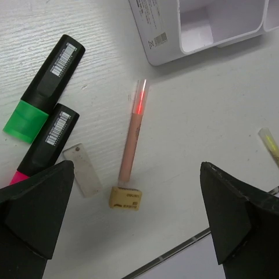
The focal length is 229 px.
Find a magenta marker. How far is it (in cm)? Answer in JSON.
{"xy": [43, 142], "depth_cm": 20.9}
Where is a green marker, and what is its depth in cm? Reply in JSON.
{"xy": [43, 87], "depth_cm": 20.2}
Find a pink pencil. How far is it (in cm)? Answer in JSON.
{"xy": [133, 131], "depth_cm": 24.8}
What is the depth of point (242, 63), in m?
0.304
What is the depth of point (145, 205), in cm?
27.4
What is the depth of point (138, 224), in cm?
27.3
